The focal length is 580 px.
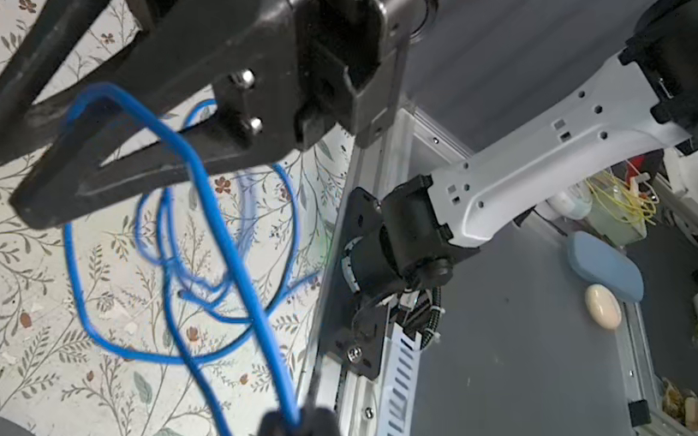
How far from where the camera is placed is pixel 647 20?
0.424m

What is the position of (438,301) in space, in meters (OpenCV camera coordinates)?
(0.098, 0.084, 0.701)

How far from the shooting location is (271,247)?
0.585m

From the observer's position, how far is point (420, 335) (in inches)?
26.55

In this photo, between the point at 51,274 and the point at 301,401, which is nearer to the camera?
the point at 51,274

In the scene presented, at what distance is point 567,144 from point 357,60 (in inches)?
13.74

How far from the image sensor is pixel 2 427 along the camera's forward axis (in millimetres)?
330

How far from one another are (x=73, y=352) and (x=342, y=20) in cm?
37.8

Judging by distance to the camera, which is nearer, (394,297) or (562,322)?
(394,297)

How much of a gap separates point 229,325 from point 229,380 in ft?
0.140

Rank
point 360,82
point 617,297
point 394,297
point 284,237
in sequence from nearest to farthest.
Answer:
1. point 360,82
2. point 284,237
3. point 394,297
4. point 617,297

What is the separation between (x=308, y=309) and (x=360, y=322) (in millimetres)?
56

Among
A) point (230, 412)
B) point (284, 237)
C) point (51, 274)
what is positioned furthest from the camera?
point (284, 237)

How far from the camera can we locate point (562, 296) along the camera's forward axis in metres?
0.896

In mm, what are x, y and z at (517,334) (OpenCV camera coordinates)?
(208, 130, 789)

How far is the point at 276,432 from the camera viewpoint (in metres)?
0.092

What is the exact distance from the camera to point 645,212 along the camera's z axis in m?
0.999

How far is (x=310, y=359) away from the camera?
0.568m

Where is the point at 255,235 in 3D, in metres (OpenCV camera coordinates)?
(-0.095, 0.014, 0.580)

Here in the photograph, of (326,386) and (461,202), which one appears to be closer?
(461,202)

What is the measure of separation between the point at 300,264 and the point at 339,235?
0.067 meters

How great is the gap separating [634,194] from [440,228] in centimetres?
59.7

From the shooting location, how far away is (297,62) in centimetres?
14.8
